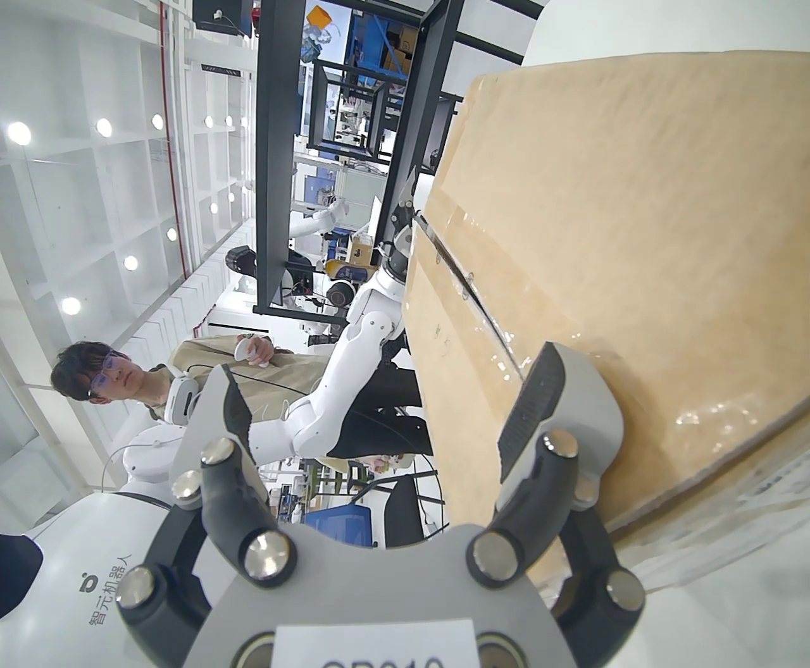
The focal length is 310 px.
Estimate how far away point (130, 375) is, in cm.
98.9
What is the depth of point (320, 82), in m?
1.377
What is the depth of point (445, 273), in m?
0.230
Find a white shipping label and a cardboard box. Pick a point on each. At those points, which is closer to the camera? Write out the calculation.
White shipping label: pixel (423, 643), depth ~ 4.5 cm
Cardboard box: pixel (623, 209), depth ~ 9.7 cm
Comparison: 4.5 < 9.7
Closer to the camera: white shipping label
